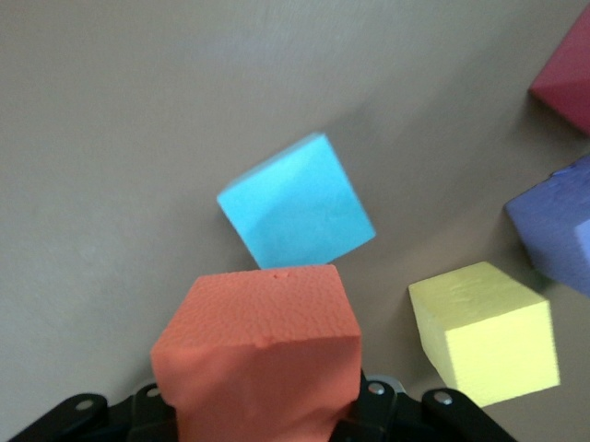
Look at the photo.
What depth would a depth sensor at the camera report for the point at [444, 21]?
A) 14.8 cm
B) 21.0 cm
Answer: B) 21.0 cm
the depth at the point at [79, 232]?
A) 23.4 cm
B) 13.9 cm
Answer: A) 23.4 cm
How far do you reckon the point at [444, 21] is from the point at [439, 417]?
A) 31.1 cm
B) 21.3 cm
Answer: B) 21.3 cm
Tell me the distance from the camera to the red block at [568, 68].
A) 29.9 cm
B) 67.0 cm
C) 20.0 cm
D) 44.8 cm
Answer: C) 20.0 cm
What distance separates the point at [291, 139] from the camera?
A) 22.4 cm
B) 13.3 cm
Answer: A) 22.4 cm
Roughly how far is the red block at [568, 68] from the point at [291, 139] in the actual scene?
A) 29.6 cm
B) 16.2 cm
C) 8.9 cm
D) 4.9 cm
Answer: B) 16.2 cm
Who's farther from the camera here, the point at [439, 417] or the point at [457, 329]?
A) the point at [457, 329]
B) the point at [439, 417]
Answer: A) the point at [457, 329]
